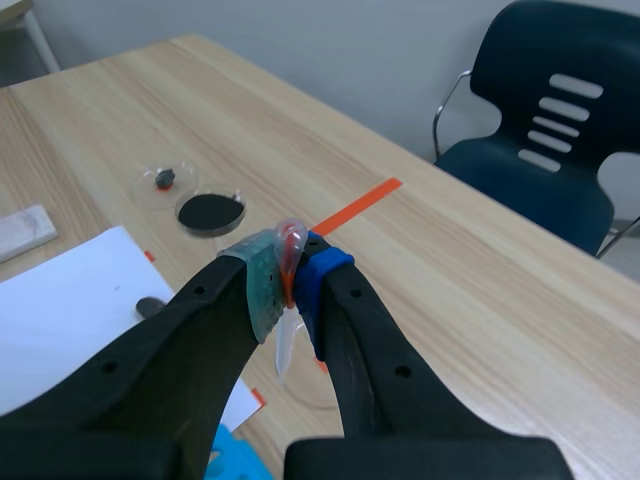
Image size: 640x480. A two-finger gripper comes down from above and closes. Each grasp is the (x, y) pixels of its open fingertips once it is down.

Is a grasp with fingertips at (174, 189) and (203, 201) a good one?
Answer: No

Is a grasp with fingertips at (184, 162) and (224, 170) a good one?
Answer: No

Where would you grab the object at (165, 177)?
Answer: [[149, 186], [183, 176]]

